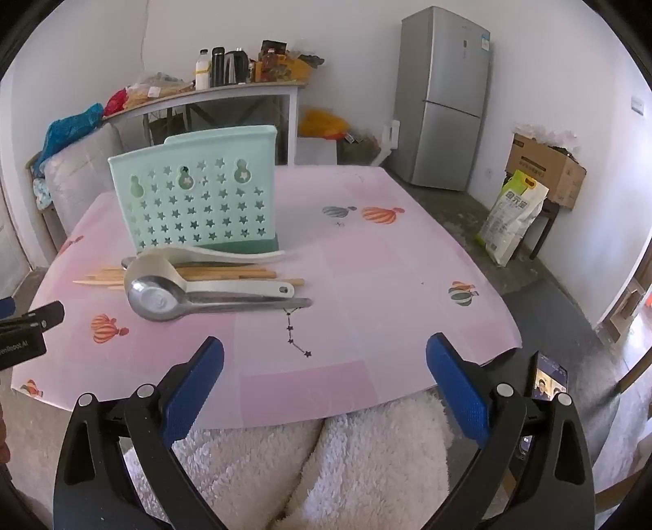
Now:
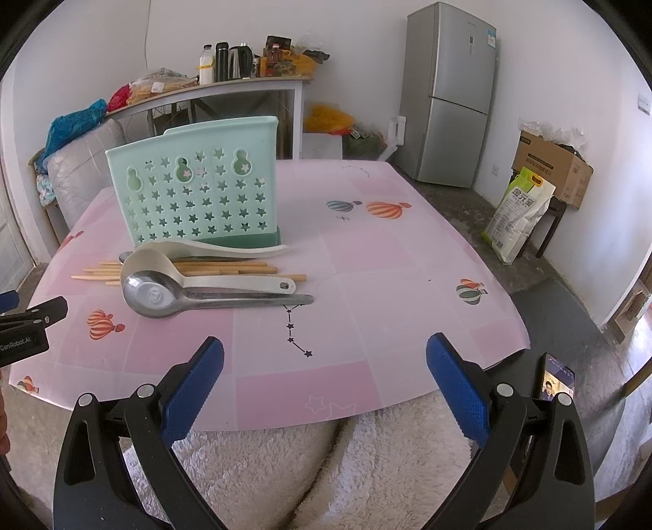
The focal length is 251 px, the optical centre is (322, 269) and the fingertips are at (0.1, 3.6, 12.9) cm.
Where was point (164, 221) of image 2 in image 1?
[165, 227]
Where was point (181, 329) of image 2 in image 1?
[184, 332]
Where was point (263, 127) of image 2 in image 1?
[263, 137]
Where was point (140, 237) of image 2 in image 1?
[142, 242]
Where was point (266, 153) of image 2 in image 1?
[266, 162]
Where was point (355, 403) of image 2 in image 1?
[352, 399]
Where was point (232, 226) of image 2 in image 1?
[232, 232]
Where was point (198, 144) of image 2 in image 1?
[200, 153]
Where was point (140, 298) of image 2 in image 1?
[145, 302]
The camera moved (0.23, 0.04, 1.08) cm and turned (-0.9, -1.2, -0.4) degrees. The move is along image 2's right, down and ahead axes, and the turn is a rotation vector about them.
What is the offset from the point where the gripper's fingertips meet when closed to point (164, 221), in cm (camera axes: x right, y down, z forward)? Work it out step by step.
In image 1: (165, 227)
Lens distortion: too large to triangulate
Depth ≈ 22.7 cm
Right of the camera ≈ -17.0 cm
Down from the camera ≈ -5.1 cm
From the fingertips = (right, down, depth) - fingertips = (-17.0, -5.1, 22.7) - (0.1, 3.6, 12.9) = (-17.1, -8.7, 9.8) cm
Between the fingers? no
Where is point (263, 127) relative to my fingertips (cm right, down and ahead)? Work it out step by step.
In image 1: (263, 137)
Lens distortion: too large to triangulate
Depth ≈ 19.0 cm
Right of the camera ≈ -5.2 cm
Down from the camera ≈ -12.4 cm
From the fingertips = (right, down, depth) - fingertips = (-5.2, -12.4, 19.0) - (0.1, 3.6, 12.9) = (-5.3, -16.0, 6.1) cm
Between the fingers? no
